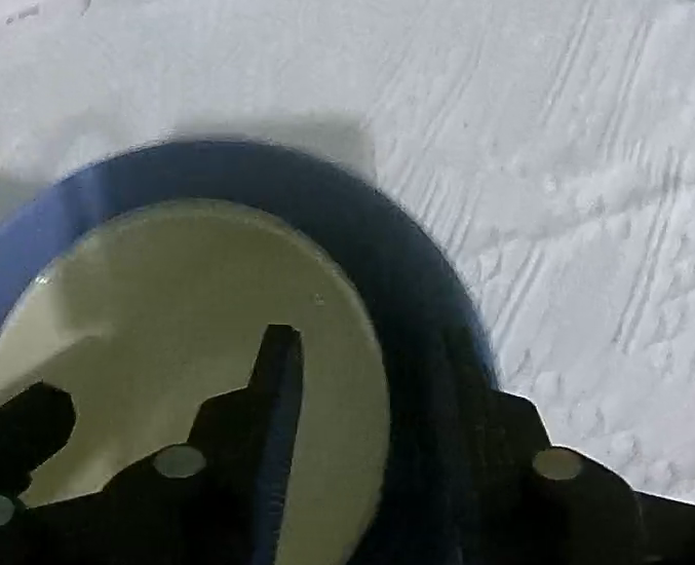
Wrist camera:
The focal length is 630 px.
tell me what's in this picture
a close-up of black gripper fingers over a round blue object with a cream-colored inside, set against a wrinkled white surface.

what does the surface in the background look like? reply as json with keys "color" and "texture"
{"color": "white", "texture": "wrinkled"}

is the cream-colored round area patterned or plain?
mostly plain, with some shadows

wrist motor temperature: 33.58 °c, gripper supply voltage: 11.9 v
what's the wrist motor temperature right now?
33.58 °c

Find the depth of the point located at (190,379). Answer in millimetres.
171 mm

